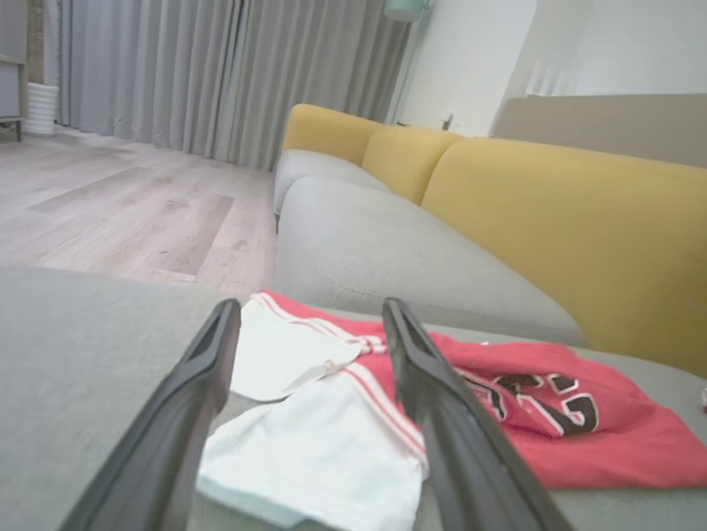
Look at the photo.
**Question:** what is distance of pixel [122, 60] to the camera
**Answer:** ~290.3 cm

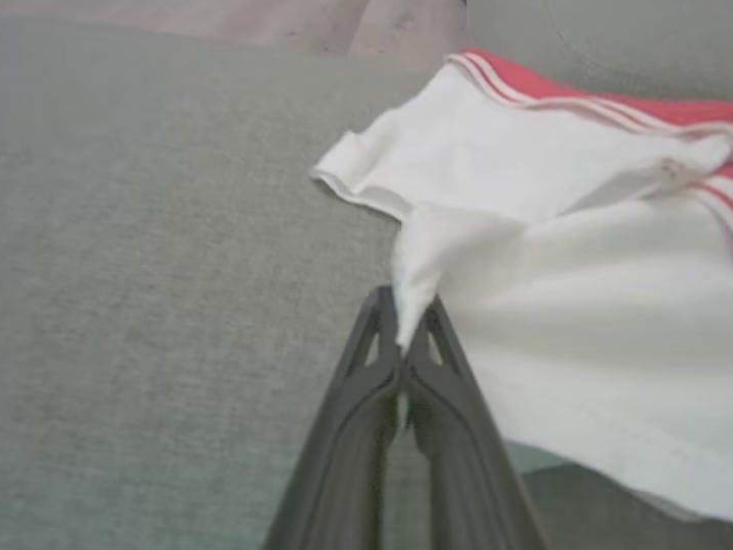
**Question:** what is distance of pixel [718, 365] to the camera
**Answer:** ~11.2 cm

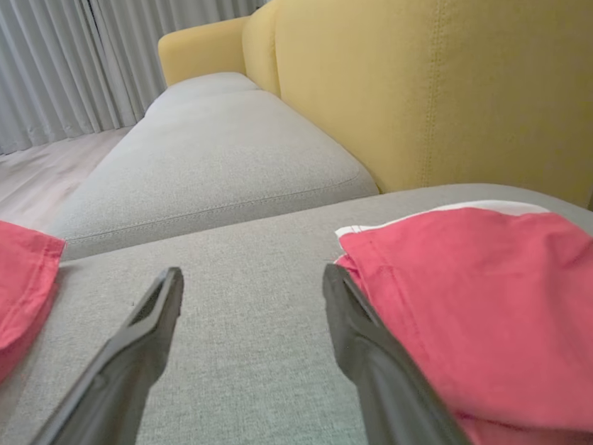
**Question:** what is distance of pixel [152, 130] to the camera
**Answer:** ~91.3 cm

